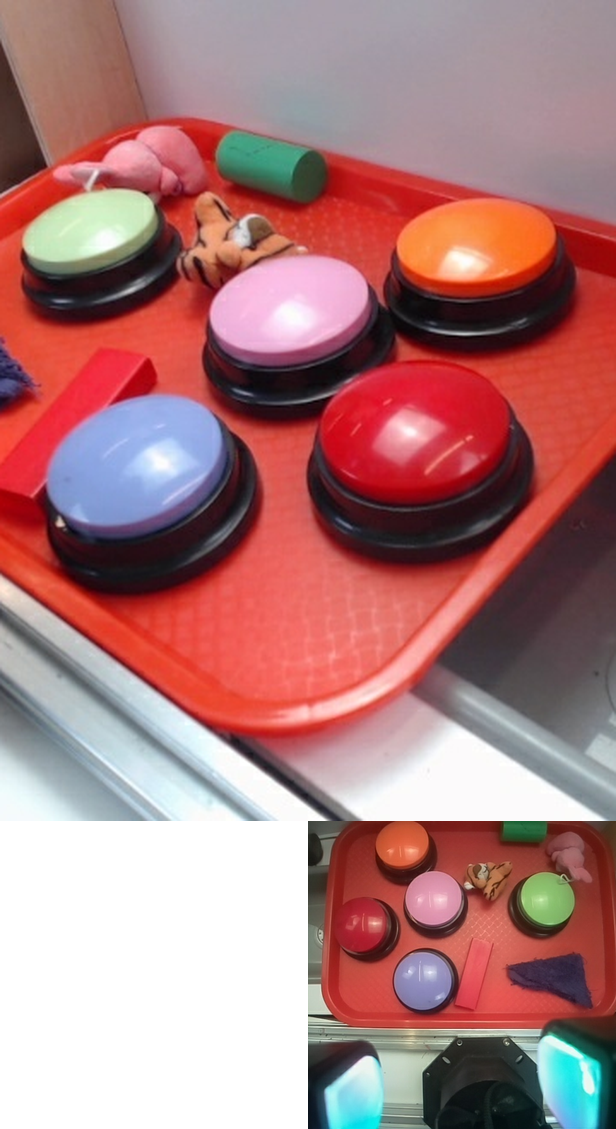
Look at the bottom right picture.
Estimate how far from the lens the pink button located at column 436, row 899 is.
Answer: 271 millimeters
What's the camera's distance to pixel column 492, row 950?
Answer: 297 millimeters
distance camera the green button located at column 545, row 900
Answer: 263 millimeters
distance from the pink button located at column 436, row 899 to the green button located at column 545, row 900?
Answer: 139 millimeters
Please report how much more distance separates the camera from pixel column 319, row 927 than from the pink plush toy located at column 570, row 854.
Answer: 42 millimeters
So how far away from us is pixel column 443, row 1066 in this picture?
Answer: 275 millimeters
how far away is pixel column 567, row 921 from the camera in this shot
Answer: 277 millimeters
